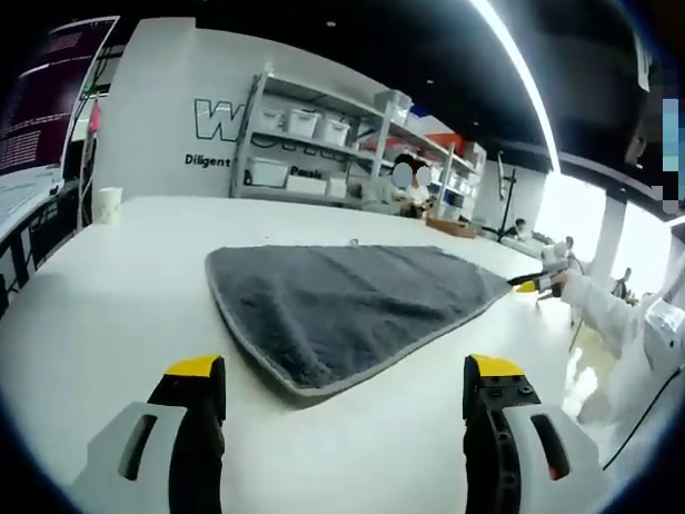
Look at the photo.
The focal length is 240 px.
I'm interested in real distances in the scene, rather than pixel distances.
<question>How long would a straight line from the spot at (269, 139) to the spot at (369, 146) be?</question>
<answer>The real-world distance between the spot at (269, 139) and the spot at (369, 146) is approximately 147 cm.</answer>
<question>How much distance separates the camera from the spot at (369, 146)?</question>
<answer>The range from the camera to the spot at (369, 146) is 317 cm.</answer>
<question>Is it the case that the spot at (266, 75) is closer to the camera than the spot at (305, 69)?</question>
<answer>Yep.</answer>
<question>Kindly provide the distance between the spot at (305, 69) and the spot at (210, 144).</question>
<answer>The Euclidean distance from the spot at (305, 69) to the spot at (210, 144) measures 150 cm.</answer>
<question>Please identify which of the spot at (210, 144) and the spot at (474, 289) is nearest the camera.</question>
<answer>In this photo, of the spot at (210, 144) and the spot at (474, 289), the one closer to the camera is the spot at (474, 289).</answer>
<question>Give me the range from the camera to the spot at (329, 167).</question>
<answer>The spot at (329, 167) has a depth from the camera of 302 cm.</answer>
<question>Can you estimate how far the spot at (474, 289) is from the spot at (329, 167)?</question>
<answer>Between the spot at (329, 167) and the spot at (474, 289), the distance is 291 cm.</answer>
